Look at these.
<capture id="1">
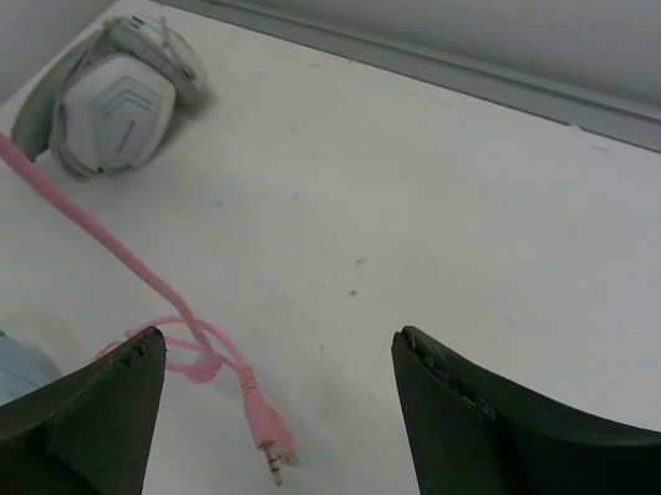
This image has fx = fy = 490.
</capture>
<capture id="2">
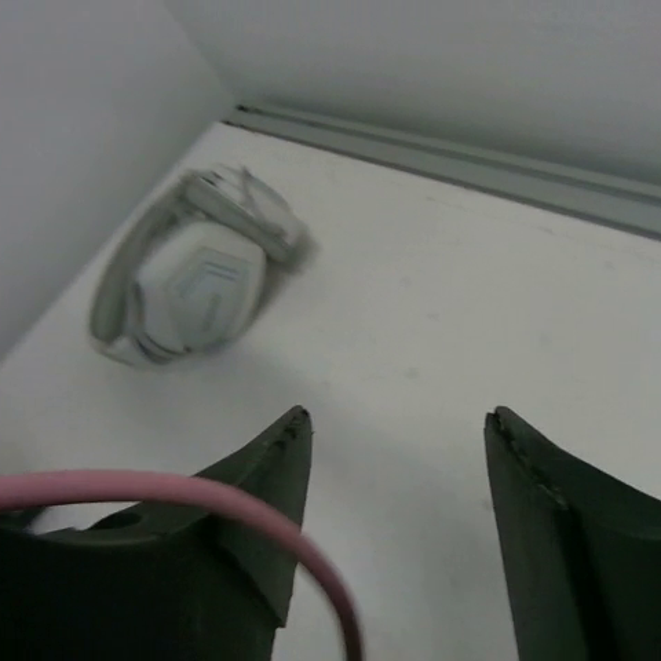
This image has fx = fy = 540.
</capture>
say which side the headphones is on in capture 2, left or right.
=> left
